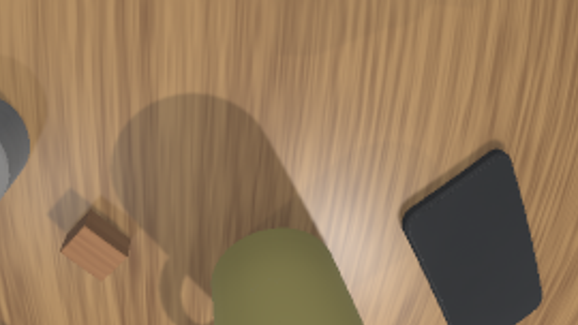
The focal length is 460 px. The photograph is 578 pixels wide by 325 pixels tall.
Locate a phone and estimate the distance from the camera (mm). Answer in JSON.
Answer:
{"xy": [476, 251], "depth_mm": 265}

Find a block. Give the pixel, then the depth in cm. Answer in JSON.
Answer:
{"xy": [95, 246], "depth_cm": 20.2}

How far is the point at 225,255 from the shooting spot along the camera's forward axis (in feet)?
0.77

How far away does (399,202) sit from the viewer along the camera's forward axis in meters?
0.25

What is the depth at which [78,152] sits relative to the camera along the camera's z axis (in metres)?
0.20

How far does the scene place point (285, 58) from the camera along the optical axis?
0.664 feet

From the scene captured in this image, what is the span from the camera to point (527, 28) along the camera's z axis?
0.732 feet

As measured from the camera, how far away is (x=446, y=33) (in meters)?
0.21
